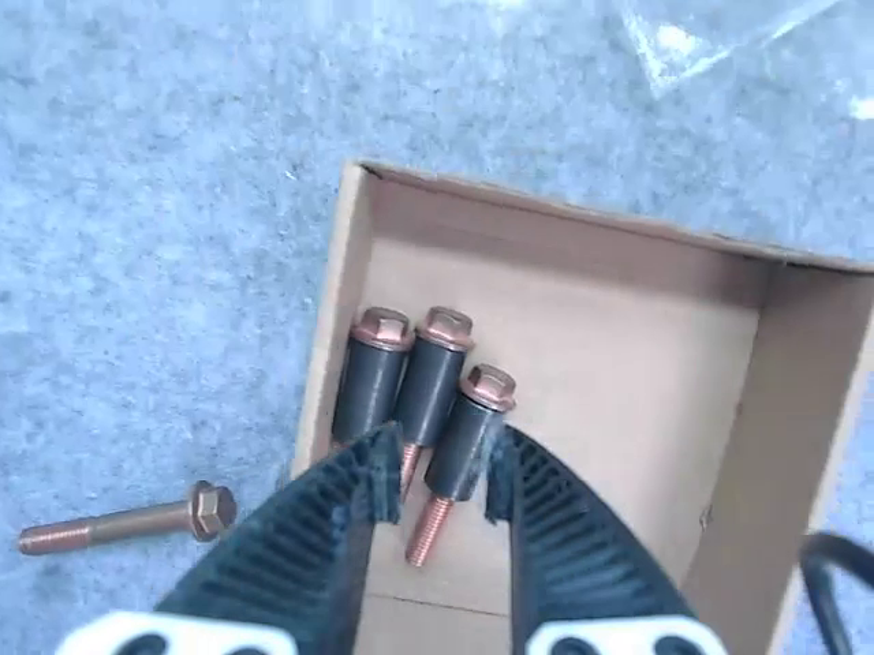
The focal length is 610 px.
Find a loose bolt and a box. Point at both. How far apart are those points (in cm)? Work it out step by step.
Loose bolt: pixel (123, 521), depth ≈ 21.3 cm
Box: pixel (601, 341), depth ≈ 21.7 cm
Difference across the image ≈ 17.7 cm
Depth difference = 21.7 - 21.3 = 0.4 cm
Total distance = √(difference across the image² + depth difference²) = √(17.7² + 0.4²) = 17.7 cm
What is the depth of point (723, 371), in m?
0.221
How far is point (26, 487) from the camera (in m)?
0.218
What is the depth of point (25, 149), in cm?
19.6
